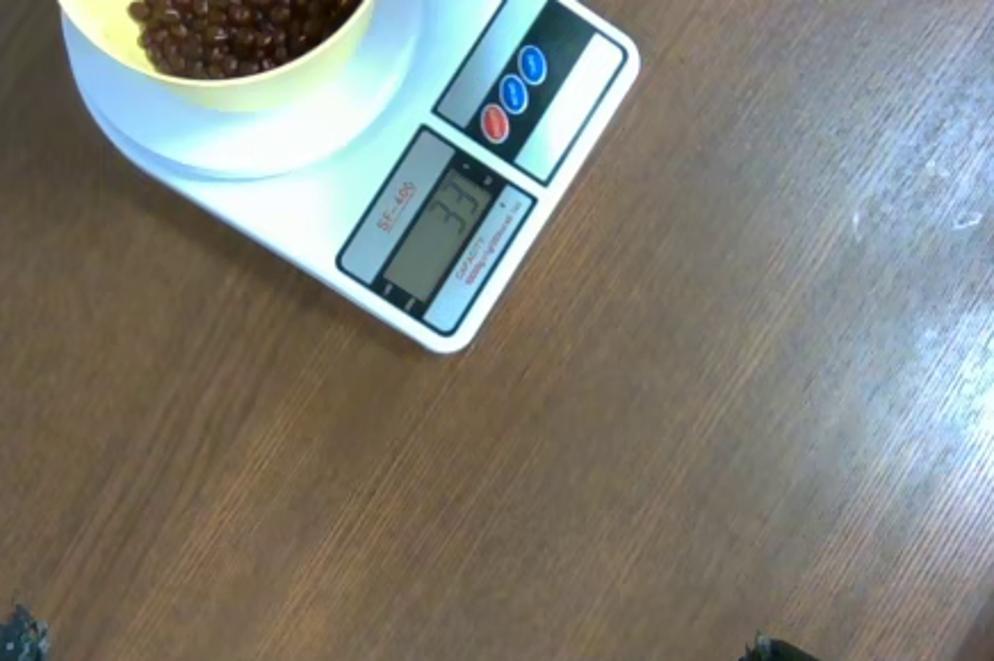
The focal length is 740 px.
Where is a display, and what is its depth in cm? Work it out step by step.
Pixel: (459, 203)
Endpoints: (404, 289), (472, 184)
Apparent size = sqrt((472 - 404)^2 + (289 - 184)^2) = 125 px
Physical size: about 5.1 cm
Depth = focal length * physical size / apparent size = 740 * 5.1 / 125 = 30.2 cm
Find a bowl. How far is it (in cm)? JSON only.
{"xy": [256, 92], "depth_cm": 24.8}
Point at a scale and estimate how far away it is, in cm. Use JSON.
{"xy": [393, 181], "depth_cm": 29.4}
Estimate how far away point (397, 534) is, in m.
0.304
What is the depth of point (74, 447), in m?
0.312
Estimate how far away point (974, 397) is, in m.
0.301
